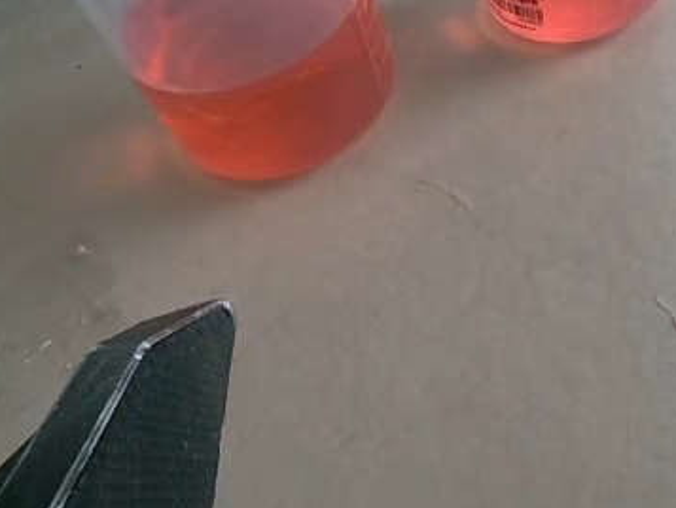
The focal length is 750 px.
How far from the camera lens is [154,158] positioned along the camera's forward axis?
27.7cm

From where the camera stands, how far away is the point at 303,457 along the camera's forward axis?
18.8 cm

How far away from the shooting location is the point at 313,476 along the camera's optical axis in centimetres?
18.4

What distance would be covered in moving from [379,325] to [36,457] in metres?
0.146

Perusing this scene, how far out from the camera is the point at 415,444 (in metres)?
0.182

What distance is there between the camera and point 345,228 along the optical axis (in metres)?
0.233

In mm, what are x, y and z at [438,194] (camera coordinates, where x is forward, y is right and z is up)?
(231, 32, 18)

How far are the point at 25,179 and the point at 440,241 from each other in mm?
164

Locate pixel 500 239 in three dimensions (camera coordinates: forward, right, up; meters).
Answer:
(0.213, 0.047, 0.004)

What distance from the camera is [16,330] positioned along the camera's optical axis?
24.4 cm

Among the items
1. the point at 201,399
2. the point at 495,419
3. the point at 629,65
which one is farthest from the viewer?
the point at 629,65

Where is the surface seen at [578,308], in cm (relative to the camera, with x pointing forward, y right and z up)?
(19.1, 6.3, -1.4)

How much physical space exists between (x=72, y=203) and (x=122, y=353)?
21.0 cm

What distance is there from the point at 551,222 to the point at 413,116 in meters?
0.068

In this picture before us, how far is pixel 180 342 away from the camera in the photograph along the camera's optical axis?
0.087 meters

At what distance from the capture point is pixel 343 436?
0.188 metres

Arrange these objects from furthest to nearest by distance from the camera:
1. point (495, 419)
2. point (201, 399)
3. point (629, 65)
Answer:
point (629, 65)
point (495, 419)
point (201, 399)

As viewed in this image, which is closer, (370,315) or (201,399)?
(201,399)

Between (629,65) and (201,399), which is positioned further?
(629,65)

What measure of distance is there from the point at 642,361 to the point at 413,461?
62 millimetres

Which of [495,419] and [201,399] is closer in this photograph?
[201,399]

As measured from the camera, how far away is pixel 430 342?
198 mm

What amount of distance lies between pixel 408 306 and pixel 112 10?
11.5cm
